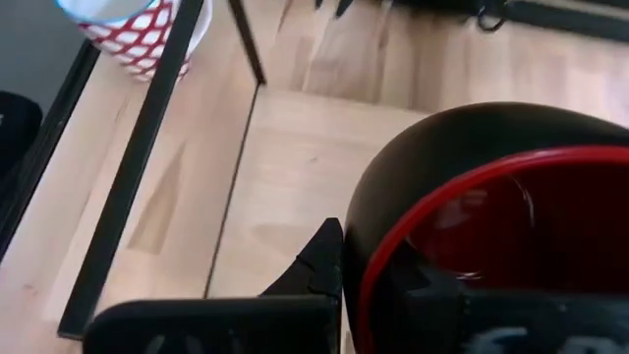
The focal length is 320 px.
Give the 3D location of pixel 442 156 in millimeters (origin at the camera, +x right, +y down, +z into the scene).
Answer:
(31, -5, 79)

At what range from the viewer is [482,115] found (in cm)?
8.7

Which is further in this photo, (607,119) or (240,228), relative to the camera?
(607,119)

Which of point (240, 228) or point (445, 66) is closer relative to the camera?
point (240, 228)

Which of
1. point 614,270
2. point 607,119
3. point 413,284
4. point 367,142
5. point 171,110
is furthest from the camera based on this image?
point 607,119

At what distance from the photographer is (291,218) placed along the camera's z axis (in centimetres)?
26.5

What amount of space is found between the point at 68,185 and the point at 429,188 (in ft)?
1.163

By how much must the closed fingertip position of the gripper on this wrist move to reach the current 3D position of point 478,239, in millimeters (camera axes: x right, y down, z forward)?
(54, 6, 21)

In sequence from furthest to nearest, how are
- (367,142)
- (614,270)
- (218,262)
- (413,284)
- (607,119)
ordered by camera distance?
(607,119) → (367,142) → (218,262) → (614,270) → (413,284)

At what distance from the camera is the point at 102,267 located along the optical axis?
4.71 inches

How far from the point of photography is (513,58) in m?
0.385

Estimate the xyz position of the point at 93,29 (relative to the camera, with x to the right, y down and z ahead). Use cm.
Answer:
(-17.7, -11.7, 24.7)

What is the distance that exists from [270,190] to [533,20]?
398 mm

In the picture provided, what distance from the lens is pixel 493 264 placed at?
132mm

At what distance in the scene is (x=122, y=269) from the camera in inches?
11.29

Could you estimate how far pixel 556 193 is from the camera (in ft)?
0.382

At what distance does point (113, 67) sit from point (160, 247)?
0.680 feet

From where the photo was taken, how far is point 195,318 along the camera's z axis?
0.035m

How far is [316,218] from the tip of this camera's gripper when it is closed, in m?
0.159

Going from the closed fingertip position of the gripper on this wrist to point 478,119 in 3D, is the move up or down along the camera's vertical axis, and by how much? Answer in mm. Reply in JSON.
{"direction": "up", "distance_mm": 35}

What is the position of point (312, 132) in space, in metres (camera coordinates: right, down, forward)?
(-0.007, -0.042, 0.290)

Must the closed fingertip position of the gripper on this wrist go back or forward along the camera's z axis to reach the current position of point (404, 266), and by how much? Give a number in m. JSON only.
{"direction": "back", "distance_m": 0.039}

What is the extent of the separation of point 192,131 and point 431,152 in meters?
0.298

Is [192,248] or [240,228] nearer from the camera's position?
[240,228]

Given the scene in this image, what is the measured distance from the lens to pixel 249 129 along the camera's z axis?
0.942 feet

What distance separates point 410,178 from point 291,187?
19.8 centimetres
